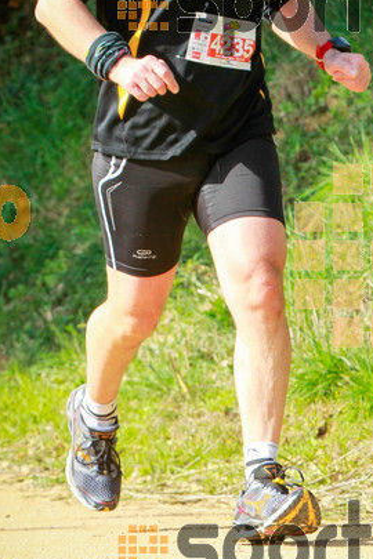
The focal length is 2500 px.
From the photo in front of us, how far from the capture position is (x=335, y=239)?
12.3 m

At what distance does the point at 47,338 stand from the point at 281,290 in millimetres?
7318

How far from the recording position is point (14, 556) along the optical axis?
883cm

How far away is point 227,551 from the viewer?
27.7ft

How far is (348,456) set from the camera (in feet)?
34.2

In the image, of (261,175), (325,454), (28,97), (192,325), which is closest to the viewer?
(261,175)

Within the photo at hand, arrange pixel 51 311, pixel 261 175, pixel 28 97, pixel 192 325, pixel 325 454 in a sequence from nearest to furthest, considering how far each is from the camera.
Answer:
pixel 261 175
pixel 325 454
pixel 192 325
pixel 51 311
pixel 28 97

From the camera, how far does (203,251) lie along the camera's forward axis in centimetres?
1458

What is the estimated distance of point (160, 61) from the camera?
24.3 ft

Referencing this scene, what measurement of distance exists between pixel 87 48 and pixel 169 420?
15.3 feet

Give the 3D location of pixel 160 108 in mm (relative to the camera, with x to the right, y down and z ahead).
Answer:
(-82, -551, 8029)

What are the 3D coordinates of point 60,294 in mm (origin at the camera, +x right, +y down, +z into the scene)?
(-802, 96, 15879)

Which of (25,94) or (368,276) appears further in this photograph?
(25,94)

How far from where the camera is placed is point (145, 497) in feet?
35.9

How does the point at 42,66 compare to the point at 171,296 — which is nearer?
the point at 171,296

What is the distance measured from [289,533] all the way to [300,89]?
8853mm

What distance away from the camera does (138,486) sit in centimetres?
1138

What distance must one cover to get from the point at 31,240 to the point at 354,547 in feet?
29.1

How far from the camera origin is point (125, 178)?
8194 millimetres

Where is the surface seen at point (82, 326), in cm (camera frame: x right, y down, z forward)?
(-60, 27, 1435)

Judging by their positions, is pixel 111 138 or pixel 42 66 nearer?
pixel 111 138

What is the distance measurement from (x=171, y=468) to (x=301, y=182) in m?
3.63

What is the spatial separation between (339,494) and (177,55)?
2.57 meters
